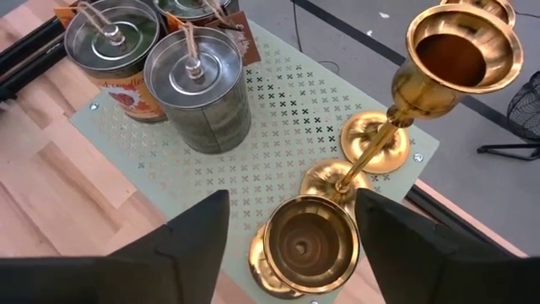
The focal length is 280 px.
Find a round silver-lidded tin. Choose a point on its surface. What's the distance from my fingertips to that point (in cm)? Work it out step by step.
Where the fingertips would meet: at (294, 201), depth ≈ 10.9 cm
Round silver-lidded tin: at (197, 87), depth ≈ 20.7 cm
Ahead = object depth − fingertip depth = 20.7 − 10.9 = 9.8 cm
Right of the fingertips ≈ -6.3 cm
Down from the fingertips ≈ -6.9 cm
Straight-line distance = √(ahead² + right² + down²) = √(9.8² + (-6.3)² + (-6.9)²) = 13.5 cm
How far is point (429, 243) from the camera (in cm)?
6.5
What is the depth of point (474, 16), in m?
0.084
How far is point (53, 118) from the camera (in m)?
0.469
